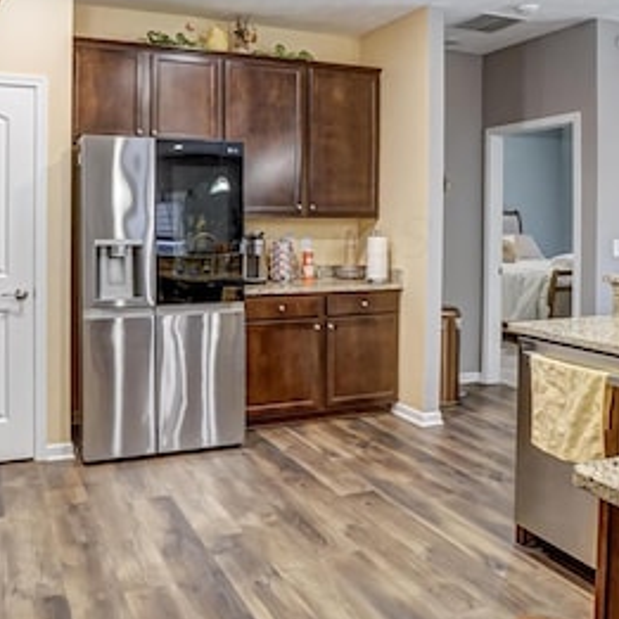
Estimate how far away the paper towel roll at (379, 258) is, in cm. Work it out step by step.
Edges: (378, 232), (377, 283)
Actual size ≈ 35.9 cm
Size in the image = √((378 − 377)² + (283 − 232)²) = 51 px
Focal length ≈ 700 px
Depth = focal length × actual size ÷ size in the image = 700 × 35.9 ÷ 51 = 492.7 cm
